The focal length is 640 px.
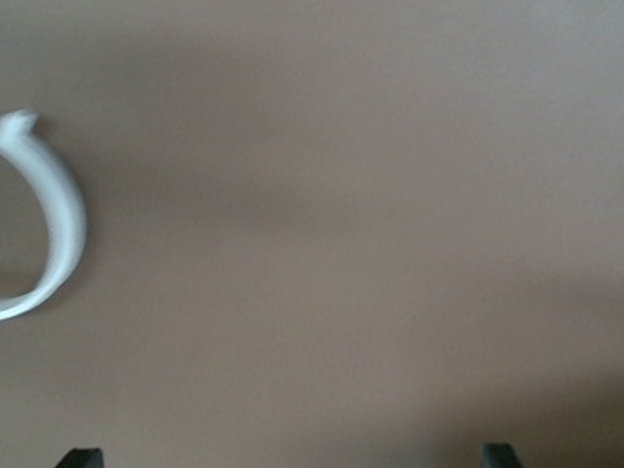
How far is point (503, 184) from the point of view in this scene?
0.474m

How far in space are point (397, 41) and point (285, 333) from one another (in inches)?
9.71

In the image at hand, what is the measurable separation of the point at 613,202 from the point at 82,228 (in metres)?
0.411

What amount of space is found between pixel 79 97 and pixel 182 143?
0.266ft

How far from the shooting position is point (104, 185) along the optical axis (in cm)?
49.0

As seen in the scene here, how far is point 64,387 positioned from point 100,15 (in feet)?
1.023

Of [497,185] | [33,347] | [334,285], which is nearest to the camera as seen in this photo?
[497,185]

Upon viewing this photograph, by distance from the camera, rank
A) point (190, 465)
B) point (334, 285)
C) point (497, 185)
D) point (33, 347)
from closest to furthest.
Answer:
point (497, 185), point (334, 285), point (33, 347), point (190, 465)

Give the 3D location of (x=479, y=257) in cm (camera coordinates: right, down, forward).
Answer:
(13.2, 1.8, 49.5)

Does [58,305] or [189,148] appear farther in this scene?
[58,305]

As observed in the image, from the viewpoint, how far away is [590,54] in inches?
17.26

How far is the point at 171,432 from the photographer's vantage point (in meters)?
0.566

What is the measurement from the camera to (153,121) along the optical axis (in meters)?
0.471

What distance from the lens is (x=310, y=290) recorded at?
51.2cm

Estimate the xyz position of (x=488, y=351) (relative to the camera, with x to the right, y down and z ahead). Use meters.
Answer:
(0.147, 0.097, 0.523)

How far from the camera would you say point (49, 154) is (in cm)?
48.3

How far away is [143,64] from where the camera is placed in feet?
1.500

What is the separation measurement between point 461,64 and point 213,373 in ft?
1.051

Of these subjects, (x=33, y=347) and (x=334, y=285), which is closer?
(x=334, y=285)

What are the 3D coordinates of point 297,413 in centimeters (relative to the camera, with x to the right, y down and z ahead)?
(-1.2, 15.5, 55.3)

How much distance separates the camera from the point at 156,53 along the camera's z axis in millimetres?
454

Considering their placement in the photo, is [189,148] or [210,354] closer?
[189,148]

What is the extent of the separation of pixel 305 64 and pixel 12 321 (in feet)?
1.056
